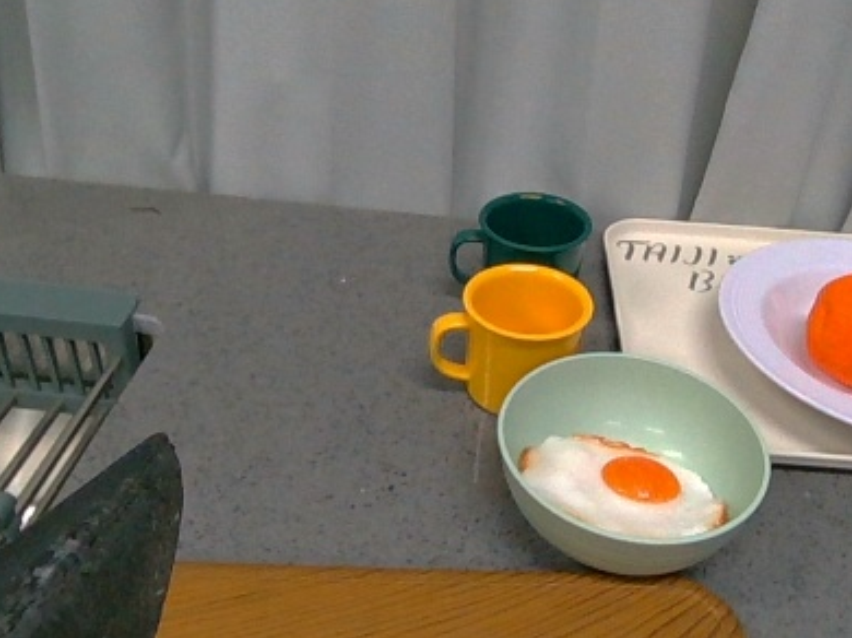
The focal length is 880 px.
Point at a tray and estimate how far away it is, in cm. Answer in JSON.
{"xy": [669, 267], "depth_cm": 67.2}
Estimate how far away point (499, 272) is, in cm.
52.9
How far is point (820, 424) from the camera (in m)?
0.53
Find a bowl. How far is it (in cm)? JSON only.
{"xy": [645, 403], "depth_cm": 48.1}
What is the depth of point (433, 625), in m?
0.39
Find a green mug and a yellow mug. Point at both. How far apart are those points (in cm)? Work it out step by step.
Green mug: at (542, 219), depth ≈ 61.4 cm
Yellow mug: at (525, 317), depth ≈ 53.1 cm
Offset in the image plane ≈ 7.1 cm
Depth offset = 61.4 − 53.1 = 8.3 cm
Total distance = √(offset in the image plane² + depth offset²) = √(7.1² + 8.3²) = 10.9 cm
